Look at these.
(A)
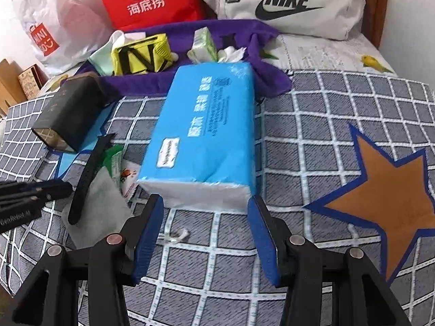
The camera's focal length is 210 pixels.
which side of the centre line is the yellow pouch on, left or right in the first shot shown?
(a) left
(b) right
(a)
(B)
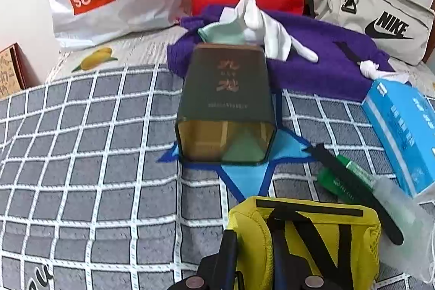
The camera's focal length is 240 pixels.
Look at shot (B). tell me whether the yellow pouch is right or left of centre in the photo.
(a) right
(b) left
(a)
